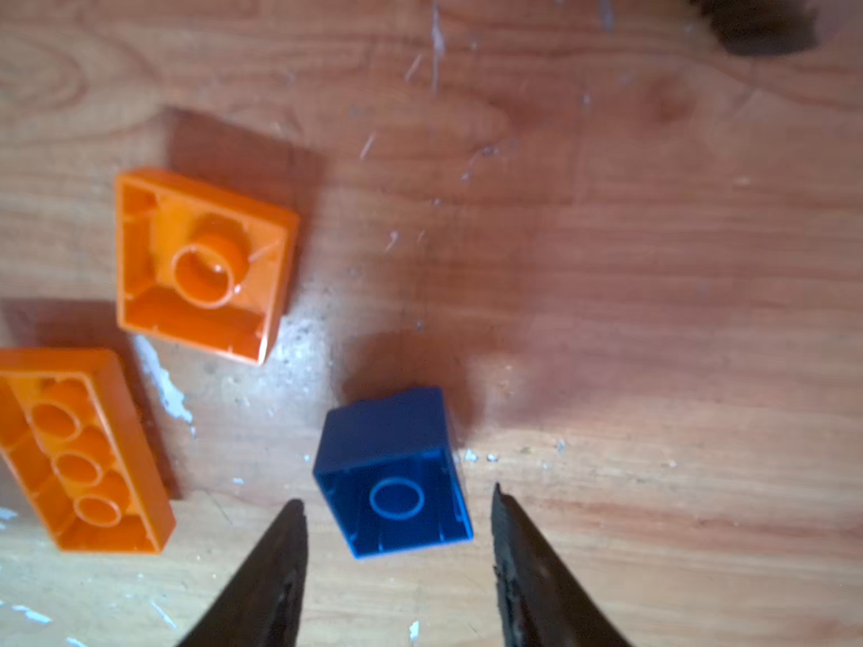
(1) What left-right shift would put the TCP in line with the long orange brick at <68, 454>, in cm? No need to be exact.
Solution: Probably 9 cm to the left.
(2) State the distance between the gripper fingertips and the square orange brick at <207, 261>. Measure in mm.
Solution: It measures 74 mm.
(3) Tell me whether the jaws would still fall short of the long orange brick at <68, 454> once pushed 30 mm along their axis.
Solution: nope
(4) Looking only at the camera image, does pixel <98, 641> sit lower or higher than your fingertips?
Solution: Pixel <98, 641> is lower in the camera image.
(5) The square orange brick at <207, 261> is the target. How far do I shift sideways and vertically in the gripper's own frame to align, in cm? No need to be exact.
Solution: The gripper should go 4 cm to the left and 6 cm up.
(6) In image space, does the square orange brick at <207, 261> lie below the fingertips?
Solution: Nope.
